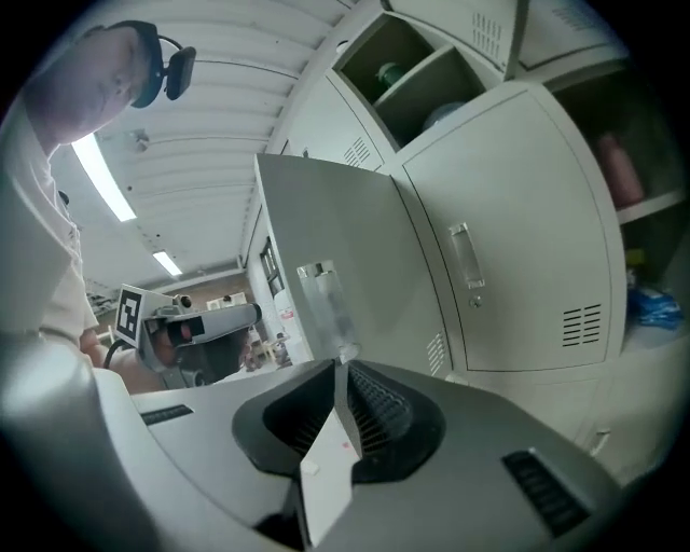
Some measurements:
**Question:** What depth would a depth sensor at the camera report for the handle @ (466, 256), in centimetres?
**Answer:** The depth is 22.2 cm.

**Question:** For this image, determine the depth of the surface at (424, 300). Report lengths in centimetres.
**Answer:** It's 25.3 cm away.

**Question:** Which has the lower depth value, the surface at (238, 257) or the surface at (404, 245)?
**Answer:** the surface at (404, 245)

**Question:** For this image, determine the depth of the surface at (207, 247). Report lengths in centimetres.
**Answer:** Roughly 280.1 cm.

